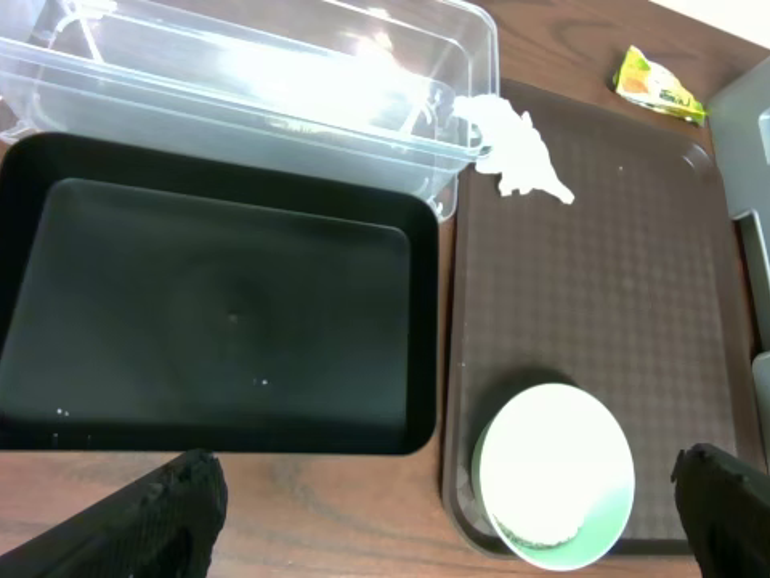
Prompt: A hand reaching in from which edge of the photo is more likely to knock the bowl @ (551, 463), right or left?
Response: Right

Prompt: From the middle of the image, which direction, right or left, should a sideways sweep go so that it meets the bowl @ (551, 463) on its way to the border?
Response: Right

